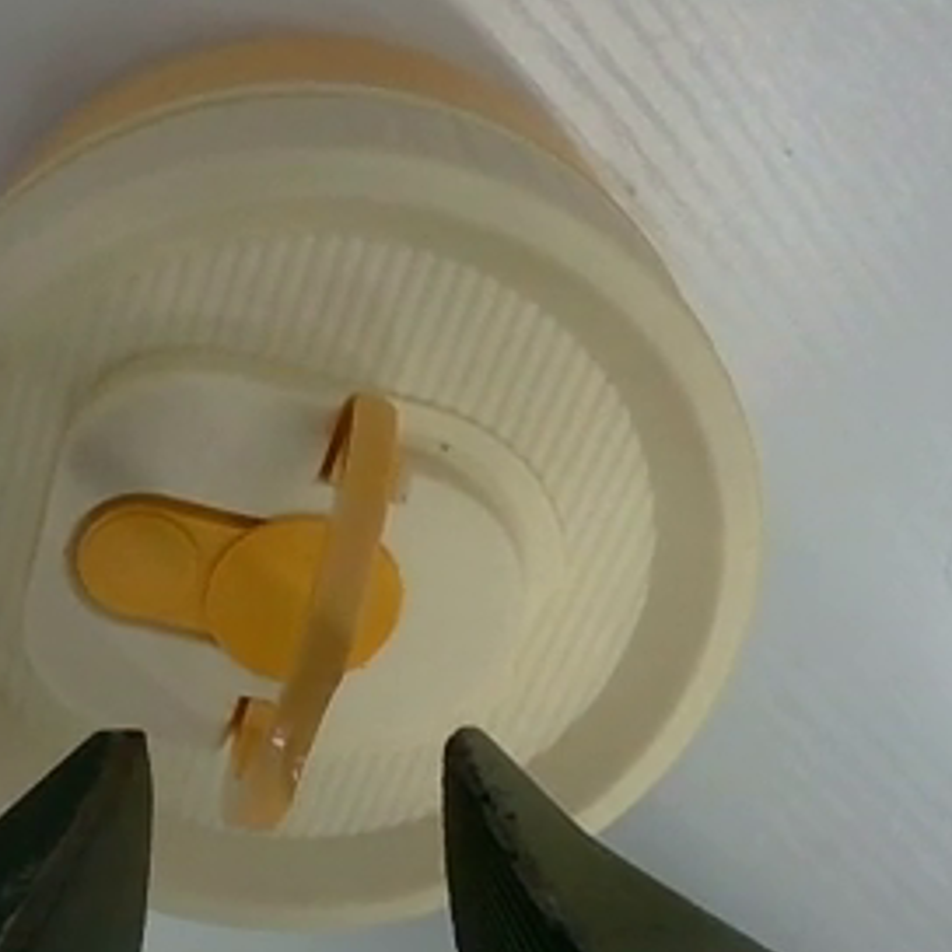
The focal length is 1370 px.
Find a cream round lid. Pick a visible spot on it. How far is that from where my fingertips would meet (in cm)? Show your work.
Where the fingertips would meet: at (285, 763), depth: about 14.9 cm
Cream round lid: at (309, 442), depth: about 17.1 cm
Ahead = object depth - fingertip depth = 17.1 - 14.9 = 2.2 cm
Right of the fingertips: about 0.3 cm
Down from the fingertips: about -3.7 cm
Distance = sqrt(ahead^2 + right^2 + down^2) = sqrt(2.2^2 + 0.3^2 + (-3.7)^2) = 4.3 cm
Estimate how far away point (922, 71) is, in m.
0.203
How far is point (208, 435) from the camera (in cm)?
17.1
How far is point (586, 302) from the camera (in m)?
0.162
